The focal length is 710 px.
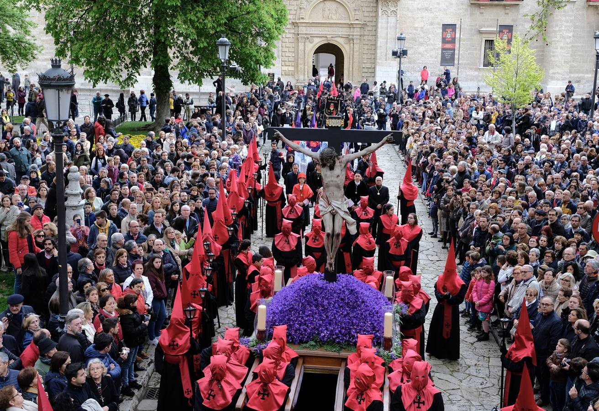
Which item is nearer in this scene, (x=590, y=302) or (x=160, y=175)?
(x=590, y=302)

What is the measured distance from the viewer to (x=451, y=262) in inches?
457

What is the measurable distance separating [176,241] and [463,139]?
41.1 ft

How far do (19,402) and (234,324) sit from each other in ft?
20.0

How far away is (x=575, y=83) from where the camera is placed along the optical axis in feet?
144

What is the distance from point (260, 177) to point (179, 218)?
6486 millimetres

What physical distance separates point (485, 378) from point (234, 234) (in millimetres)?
5693

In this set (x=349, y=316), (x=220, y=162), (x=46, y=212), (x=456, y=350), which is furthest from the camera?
(x=220, y=162)

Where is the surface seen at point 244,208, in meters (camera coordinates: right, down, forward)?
(-1.25, 0.06, 16.23)

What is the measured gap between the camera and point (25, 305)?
1096 centimetres

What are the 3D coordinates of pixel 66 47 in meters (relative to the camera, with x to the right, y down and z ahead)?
(-9.26, -6.28, 28.44)

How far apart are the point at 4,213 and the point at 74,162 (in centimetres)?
508

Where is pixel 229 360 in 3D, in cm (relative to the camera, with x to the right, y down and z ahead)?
(-86, 191, 879)

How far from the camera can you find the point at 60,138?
31.7ft

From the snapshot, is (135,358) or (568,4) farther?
(568,4)

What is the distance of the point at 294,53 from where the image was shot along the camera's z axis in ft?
150

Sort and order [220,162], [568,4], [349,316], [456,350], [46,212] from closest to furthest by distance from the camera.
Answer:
[349,316] < [456,350] < [46,212] < [220,162] < [568,4]

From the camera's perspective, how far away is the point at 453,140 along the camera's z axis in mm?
21828

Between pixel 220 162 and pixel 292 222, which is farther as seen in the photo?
pixel 220 162

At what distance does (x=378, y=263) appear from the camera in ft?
49.1

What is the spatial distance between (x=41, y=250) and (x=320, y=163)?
5.54 metres

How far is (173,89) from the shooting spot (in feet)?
118

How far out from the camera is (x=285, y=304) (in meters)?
10.1
